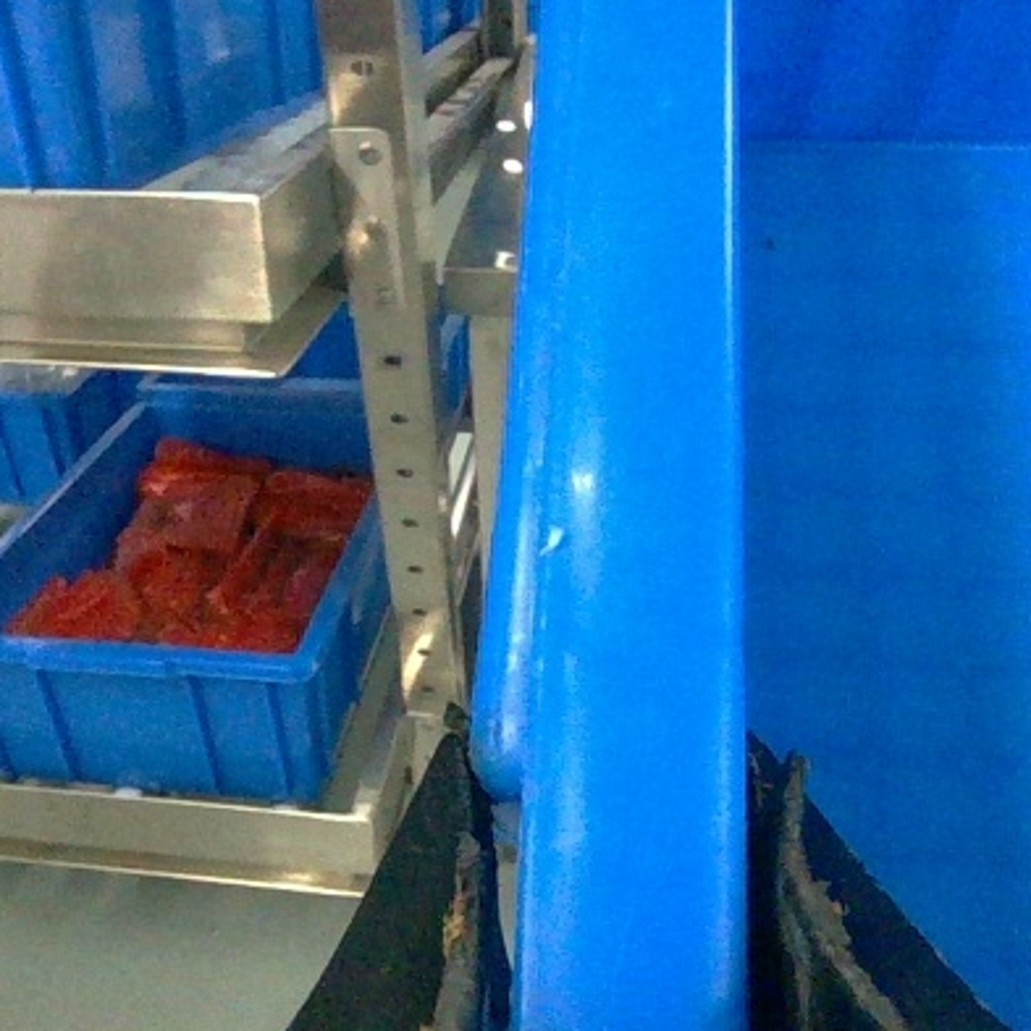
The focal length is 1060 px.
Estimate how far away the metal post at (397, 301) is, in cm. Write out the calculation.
Real span ~ 5.7 cm
Edges: (351, 305), (435, 299)
Span in pixels = sqrt((435 - 351)**2 + (305 - 299)**2) = 84 px
Depth = focal length * real span / span in pixels = 1060 * 5.7 / 84 = 71.9 cm
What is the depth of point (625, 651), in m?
0.076
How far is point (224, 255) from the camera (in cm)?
56.6
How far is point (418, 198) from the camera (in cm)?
68.3
